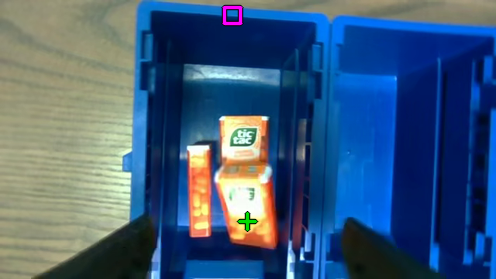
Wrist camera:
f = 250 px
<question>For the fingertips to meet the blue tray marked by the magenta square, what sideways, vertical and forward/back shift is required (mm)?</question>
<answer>Left 10 mm; up 74 mm; forward 73 mm.</answer>
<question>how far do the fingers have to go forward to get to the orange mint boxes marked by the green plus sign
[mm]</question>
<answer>63 mm.</answer>
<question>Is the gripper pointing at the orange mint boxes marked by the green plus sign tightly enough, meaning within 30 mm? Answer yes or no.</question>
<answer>No.</answer>
